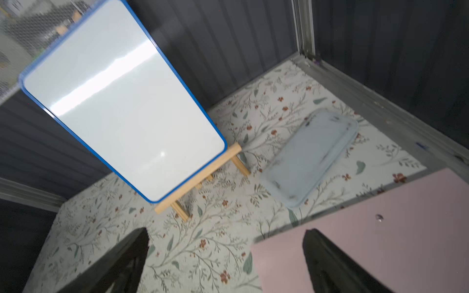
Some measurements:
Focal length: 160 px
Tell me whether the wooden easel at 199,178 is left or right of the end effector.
Left
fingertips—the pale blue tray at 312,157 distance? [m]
0.267 m
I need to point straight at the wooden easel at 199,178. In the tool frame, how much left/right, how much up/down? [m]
Left by 0.059 m, down by 0.120 m
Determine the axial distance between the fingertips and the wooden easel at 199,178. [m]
0.208 m
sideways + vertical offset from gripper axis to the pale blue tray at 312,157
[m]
Right by 0.158 m, down by 0.071 m
